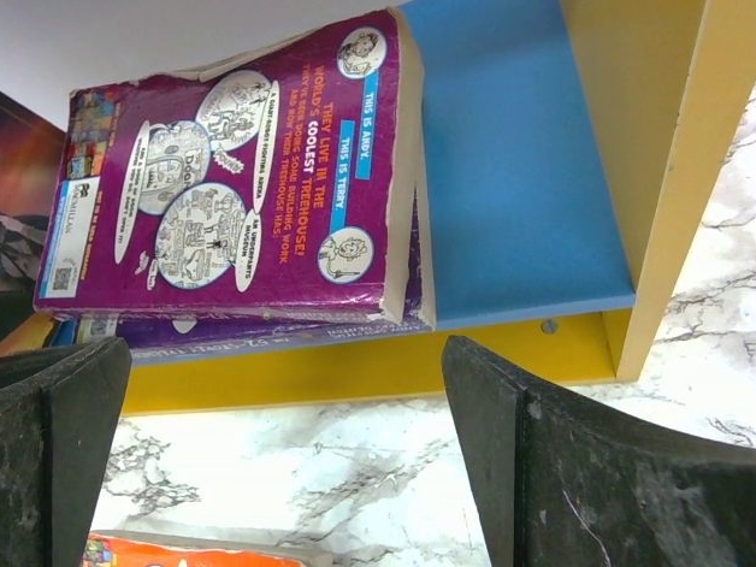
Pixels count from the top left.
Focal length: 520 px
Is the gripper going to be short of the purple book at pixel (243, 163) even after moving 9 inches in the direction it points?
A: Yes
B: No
B

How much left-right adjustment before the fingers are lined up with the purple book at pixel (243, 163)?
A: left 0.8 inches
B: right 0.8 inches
A

